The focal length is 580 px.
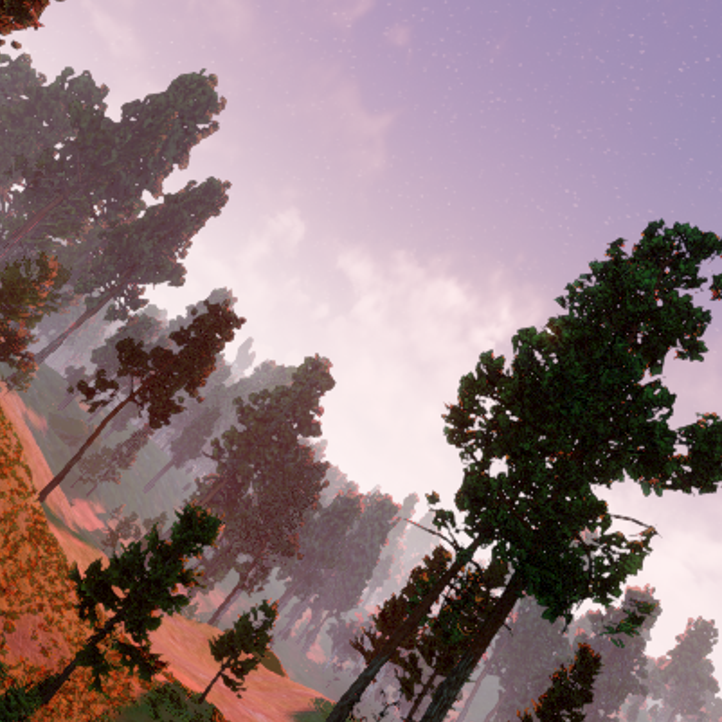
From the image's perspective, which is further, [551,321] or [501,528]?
[551,321]

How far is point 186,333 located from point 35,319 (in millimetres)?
35363

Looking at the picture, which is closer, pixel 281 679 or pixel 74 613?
pixel 74 613

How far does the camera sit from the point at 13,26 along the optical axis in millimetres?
37682

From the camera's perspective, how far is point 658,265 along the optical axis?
3950 cm

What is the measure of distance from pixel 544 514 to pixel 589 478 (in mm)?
4374

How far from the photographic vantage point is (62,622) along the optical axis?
85.3ft

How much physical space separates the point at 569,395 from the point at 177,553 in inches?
748

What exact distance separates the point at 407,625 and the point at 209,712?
11.3 metres

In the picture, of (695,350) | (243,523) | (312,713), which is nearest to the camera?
(695,350)

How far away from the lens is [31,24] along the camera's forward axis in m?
38.5

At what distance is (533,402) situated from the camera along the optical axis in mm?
31510

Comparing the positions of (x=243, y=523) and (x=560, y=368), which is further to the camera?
(x=243, y=523)

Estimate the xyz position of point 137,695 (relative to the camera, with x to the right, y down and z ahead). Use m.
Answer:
(-10.04, 15.08, 26.79)

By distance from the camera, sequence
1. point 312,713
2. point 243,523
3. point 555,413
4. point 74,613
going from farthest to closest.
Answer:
point 243,523 → point 312,713 → point 555,413 → point 74,613

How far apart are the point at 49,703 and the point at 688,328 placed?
1502 inches

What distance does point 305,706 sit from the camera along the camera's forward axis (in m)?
46.1

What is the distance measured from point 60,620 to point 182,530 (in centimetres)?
757

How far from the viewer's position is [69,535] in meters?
42.4

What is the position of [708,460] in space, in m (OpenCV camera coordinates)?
(17.58, 4.92, 29.26)

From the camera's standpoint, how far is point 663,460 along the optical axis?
101 ft

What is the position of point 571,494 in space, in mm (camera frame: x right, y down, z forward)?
(11907, 7397, 32694)

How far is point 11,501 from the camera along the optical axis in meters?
24.8
